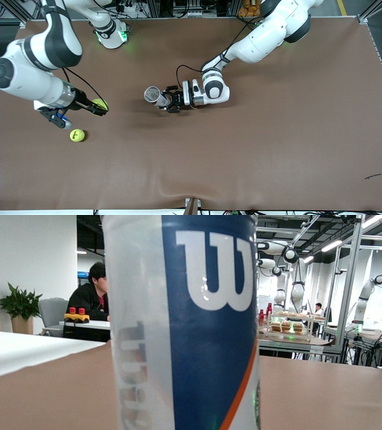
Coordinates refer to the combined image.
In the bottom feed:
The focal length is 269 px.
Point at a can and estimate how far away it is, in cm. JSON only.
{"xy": [186, 354], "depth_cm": 10.5}
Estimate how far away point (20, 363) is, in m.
0.76
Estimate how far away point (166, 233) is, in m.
0.10
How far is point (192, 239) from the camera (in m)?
0.10
